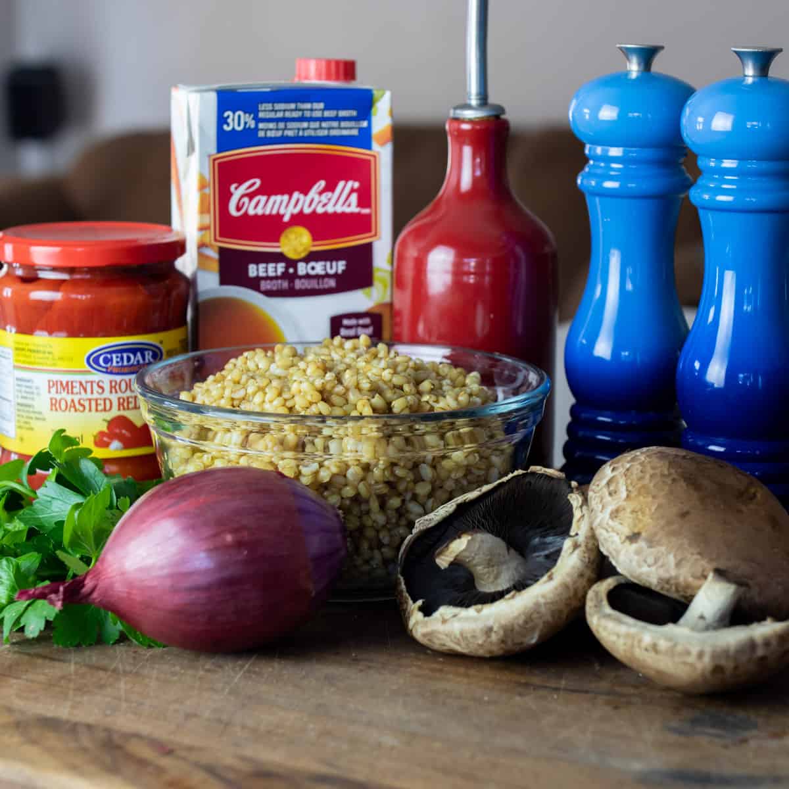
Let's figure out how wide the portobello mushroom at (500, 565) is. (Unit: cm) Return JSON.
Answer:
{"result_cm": 8.6}
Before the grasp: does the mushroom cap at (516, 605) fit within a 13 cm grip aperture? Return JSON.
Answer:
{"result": true}
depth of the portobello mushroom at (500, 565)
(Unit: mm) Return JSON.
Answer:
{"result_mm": 684}
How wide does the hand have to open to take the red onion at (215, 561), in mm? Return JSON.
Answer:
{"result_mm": 69}
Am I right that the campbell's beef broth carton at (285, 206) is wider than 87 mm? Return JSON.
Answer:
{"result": true}
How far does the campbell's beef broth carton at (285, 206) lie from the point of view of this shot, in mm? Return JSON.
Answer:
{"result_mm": 909}
